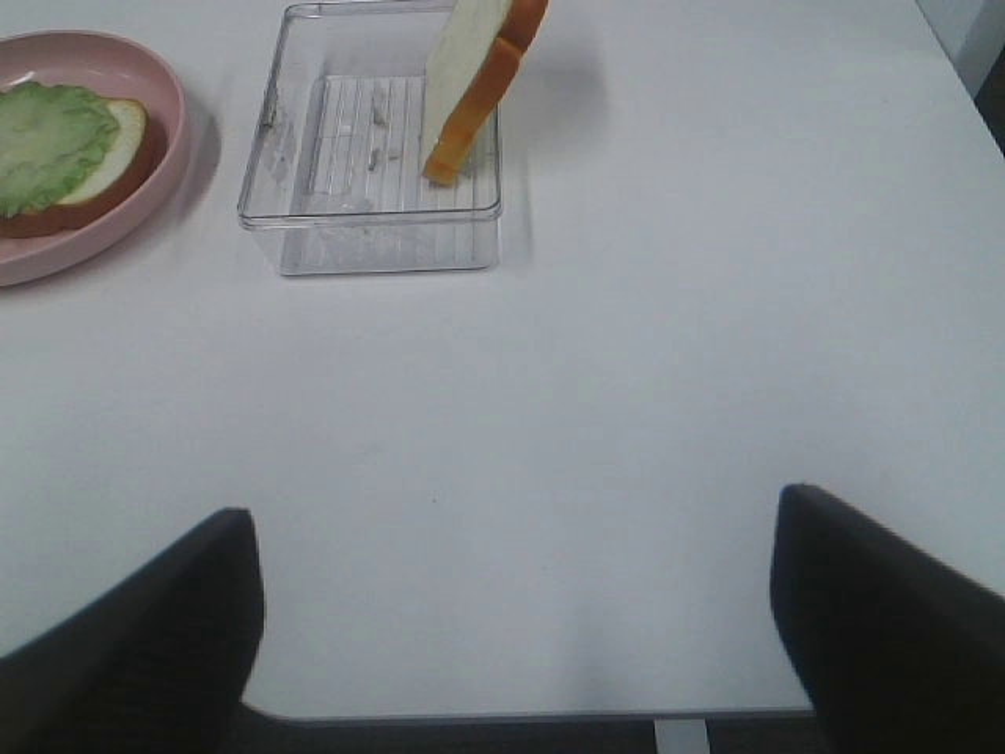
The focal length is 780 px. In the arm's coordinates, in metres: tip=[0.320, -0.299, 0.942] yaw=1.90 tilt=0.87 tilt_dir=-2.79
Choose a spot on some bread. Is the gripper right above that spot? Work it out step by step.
Bread: at (127, 164)
Spot straight below the gripper: (507, 694)
Gap right in the image ≈ -0.212 m
Gap up in the image ≈ 0.280 m
Image right, in the arm's axes = (cos(yaw), sin(yaw)) = (cos(1.90), sin(1.90)) = (-0.323, 0.946)
Image up, in the arm's axes = (-sin(yaw), cos(yaw)) = (-0.946, -0.323)
Move = gap right × image right + gap up × image up = -0.212 × (-0.323, 0.946) + 0.280 × (-0.946, -0.323) = (-0.196, -0.291) m
Goal = tip + move = (0.320, -0.299) + (-0.196, -0.291) = (0.124, -0.590) m
Length of the move = √((-0.196)² + (-0.291)²) = 0.351 m
Lined up (within 0.02 m)? 0.351 ≥ 0.02, so no
